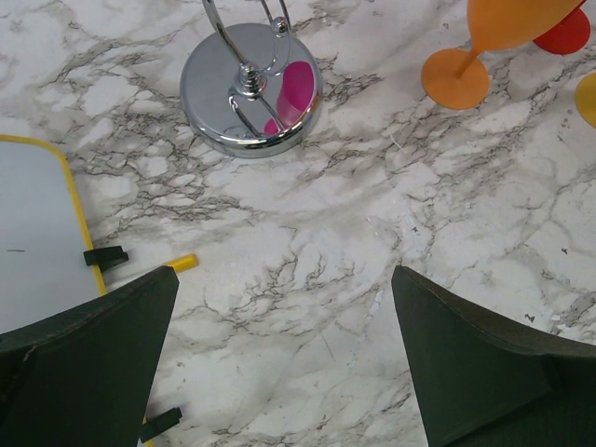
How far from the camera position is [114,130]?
37.3cm

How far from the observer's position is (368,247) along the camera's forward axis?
357mm

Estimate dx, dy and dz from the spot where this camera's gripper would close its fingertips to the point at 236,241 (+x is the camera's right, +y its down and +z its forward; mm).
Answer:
(-56, -6, 205)

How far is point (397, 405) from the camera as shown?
1.076ft

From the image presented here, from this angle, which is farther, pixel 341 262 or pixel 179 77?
pixel 179 77

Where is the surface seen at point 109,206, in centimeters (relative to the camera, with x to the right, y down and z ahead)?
(-18.8, -2.1, 35.7)

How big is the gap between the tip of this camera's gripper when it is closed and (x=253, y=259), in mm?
206

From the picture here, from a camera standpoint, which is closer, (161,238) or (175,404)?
(175,404)

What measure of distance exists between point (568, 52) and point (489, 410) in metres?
0.490

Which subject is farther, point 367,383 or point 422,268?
point 422,268

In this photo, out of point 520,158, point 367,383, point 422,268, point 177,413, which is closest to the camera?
point 177,413

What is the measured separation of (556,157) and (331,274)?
272 millimetres

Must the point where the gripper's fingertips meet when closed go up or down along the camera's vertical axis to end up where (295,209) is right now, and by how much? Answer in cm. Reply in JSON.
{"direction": "up", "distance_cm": 3.8}

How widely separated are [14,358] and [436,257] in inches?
13.60

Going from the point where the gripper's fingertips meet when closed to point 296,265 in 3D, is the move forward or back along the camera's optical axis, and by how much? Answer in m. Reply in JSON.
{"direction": "forward", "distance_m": 0.202}

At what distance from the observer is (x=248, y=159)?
372mm

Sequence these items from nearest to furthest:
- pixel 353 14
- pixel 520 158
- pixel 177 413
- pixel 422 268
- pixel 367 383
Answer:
pixel 177 413, pixel 367 383, pixel 422 268, pixel 520 158, pixel 353 14

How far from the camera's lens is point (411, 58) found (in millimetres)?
403

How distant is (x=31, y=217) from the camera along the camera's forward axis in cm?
29.5

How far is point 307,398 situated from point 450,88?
0.350 meters

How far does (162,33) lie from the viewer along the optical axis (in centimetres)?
40.0

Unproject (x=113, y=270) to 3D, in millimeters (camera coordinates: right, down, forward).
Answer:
(-178, 40, 343)

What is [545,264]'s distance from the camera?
1.179 feet

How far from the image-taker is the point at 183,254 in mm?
349

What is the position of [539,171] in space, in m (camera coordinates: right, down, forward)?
(0.251, -0.059, 0.380)

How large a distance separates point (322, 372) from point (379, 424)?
68mm

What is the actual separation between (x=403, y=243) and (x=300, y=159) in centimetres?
13.3
